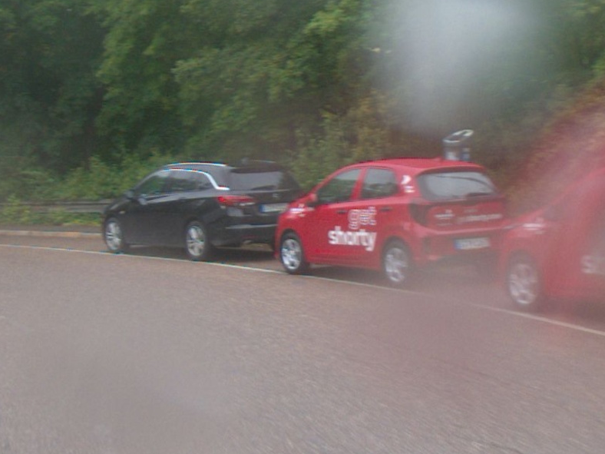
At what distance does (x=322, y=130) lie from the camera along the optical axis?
90.4 ft

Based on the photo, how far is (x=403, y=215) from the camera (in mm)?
14896

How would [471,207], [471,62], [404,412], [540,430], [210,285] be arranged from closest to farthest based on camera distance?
[540,430], [404,412], [471,207], [210,285], [471,62]

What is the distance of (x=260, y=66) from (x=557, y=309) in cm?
1324

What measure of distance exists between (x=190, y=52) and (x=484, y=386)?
24307mm

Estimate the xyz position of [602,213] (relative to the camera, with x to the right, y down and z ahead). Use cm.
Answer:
(281, -11, 1154)

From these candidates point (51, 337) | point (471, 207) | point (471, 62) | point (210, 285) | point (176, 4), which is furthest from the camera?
point (176, 4)

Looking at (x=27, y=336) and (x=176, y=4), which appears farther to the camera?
(x=176, y=4)

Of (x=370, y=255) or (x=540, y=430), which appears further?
(x=370, y=255)

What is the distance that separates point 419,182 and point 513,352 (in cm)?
514

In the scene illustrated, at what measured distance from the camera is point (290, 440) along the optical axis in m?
7.20

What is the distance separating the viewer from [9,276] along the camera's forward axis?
1783 cm

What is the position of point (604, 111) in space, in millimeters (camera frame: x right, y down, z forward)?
(4505, -1631, 18282)

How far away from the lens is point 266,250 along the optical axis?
20264mm

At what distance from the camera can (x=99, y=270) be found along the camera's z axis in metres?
18.5

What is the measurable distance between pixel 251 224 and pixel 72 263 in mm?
2945

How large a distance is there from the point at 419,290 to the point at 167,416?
6833mm

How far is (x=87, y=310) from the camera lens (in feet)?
45.4

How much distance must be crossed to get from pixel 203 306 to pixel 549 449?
736cm

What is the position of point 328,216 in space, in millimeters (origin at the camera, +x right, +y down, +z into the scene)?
(350, -137, 16164)

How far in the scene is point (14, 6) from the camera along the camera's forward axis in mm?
35107

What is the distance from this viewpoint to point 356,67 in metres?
25.6

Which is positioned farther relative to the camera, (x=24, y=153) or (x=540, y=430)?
(x=24, y=153)
